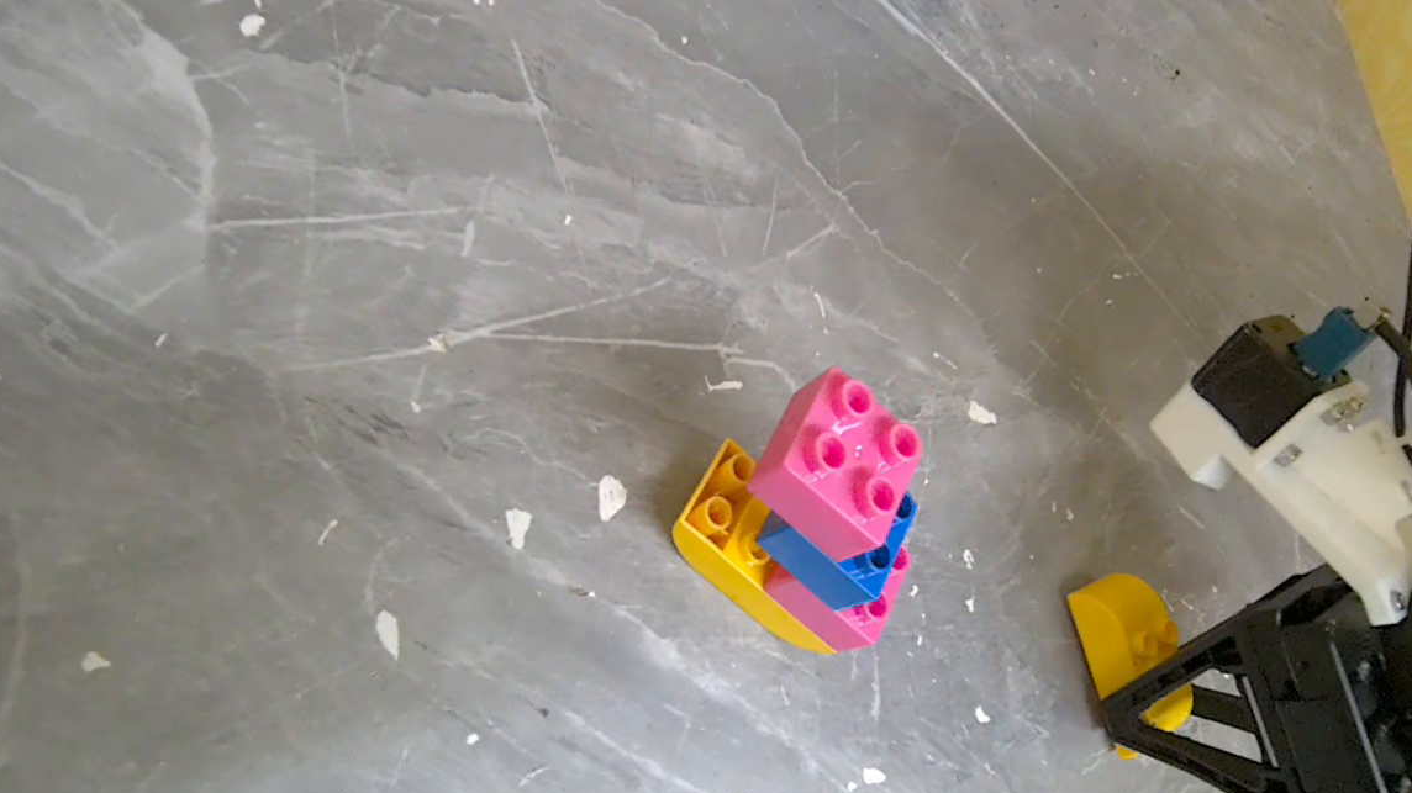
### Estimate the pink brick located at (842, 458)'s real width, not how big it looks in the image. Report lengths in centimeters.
3.3 cm.

